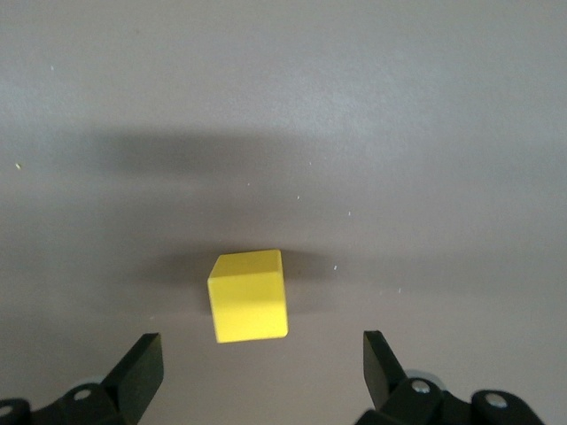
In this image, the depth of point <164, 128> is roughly 25 centimeters.
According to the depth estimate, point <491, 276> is 28 centimeters from the camera.
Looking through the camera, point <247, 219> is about 27 centimeters away.
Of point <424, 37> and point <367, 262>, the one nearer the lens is point <424, 37>.
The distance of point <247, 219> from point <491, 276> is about 21 centimeters.
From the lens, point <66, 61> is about 24 centimeters away.
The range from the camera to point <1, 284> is 28 centimeters.
